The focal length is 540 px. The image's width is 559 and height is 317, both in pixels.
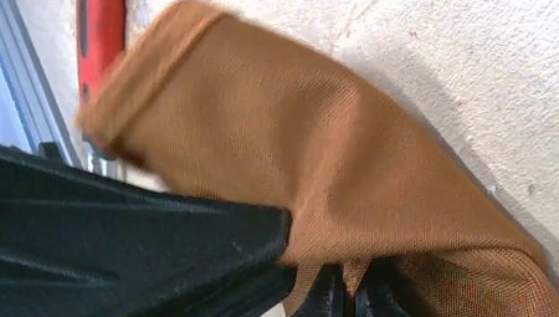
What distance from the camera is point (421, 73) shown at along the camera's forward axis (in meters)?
0.13

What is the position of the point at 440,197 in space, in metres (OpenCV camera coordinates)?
(0.034, 0.008, 0.111)

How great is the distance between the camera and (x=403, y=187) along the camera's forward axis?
0.11m

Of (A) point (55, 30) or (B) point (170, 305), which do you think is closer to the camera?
(B) point (170, 305)

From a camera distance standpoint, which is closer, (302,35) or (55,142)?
(302,35)

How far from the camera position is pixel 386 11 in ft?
0.45

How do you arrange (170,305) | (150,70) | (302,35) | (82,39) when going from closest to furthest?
(170,305) → (150,70) → (302,35) → (82,39)

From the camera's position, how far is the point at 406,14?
0.435 feet

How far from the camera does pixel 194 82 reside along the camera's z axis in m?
0.13

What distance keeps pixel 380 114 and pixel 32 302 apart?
7.7 centimetres

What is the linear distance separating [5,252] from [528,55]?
0.11m

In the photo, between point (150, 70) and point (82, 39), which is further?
point (82, 39)

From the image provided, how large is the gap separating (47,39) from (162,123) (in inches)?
12.71

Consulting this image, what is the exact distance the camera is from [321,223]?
114 millimetres

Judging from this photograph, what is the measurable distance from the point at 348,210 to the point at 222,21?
0.05 meters

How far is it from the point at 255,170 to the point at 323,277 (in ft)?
0.10

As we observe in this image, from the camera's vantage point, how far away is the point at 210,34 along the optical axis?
0.420 ft

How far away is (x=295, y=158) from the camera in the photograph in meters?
0.12

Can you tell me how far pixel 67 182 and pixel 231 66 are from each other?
0.04 m

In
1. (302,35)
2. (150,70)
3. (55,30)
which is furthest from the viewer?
(55,30)

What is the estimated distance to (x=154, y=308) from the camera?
98 millimetres

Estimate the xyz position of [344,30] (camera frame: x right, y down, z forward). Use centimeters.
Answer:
(1.8, -3.5, 15.2)

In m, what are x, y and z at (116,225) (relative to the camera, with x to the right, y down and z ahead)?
(-0.033, 0.014, 0.114)
